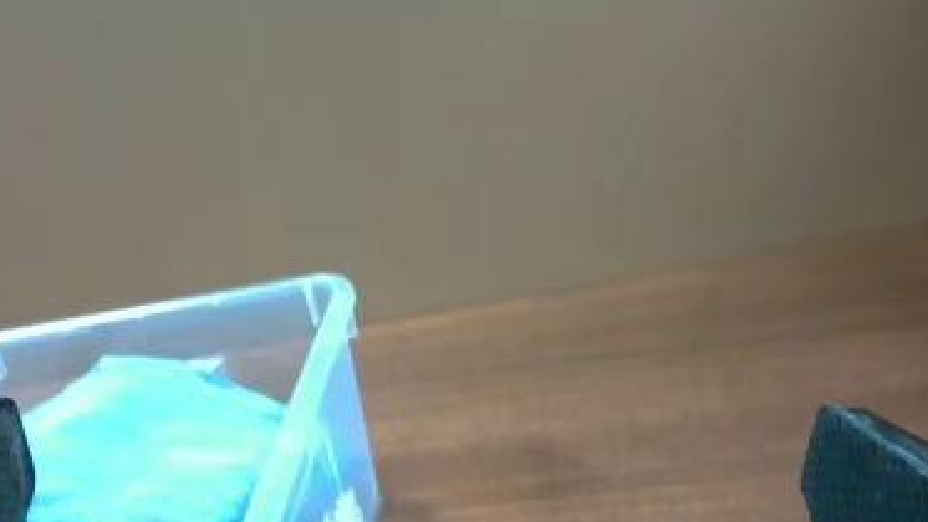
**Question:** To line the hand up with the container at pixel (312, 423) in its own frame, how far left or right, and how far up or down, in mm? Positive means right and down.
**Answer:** [-54, 174]

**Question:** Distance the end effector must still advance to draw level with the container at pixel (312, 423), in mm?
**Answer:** 186

